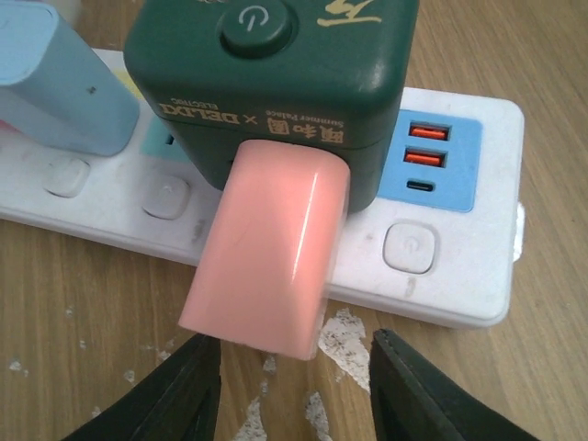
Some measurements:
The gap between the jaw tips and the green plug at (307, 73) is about 0.07 m.
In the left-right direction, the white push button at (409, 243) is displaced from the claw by 0.04 m right.
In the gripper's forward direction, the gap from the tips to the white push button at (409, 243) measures 0.03 m.
